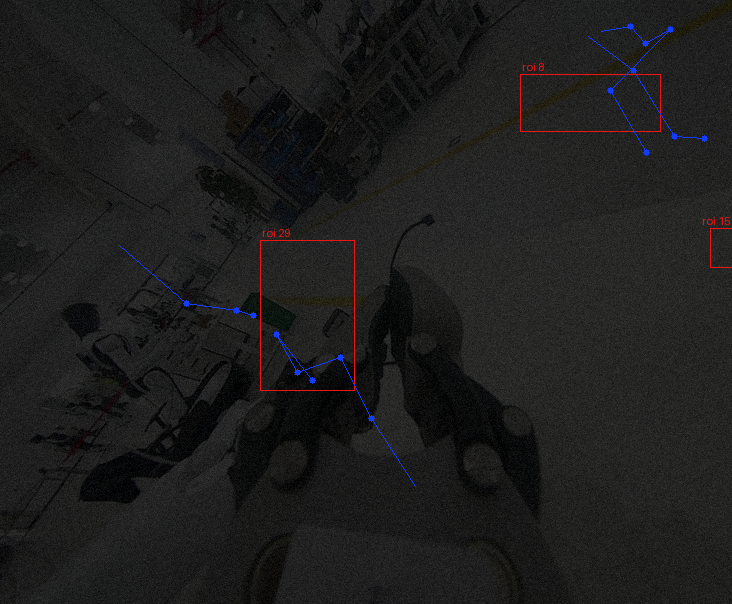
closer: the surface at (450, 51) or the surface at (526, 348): surface at (526, 348)
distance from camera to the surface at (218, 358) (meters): 3.00
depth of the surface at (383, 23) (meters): 3.09
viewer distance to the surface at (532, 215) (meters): 1.29
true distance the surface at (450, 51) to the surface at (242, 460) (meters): 4.10
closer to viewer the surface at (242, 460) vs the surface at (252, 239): surface at (242, 460)
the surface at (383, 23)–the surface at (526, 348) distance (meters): 4.26
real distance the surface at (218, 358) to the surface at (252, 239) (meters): 3.64
